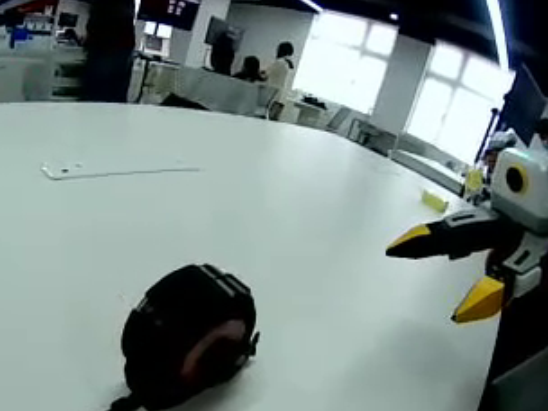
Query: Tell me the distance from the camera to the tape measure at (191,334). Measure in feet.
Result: 0.6 feet
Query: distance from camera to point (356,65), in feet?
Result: 20.0 feet
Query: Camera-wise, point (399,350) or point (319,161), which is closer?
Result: point (399,350)
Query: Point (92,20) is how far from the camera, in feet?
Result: 8.4 feet
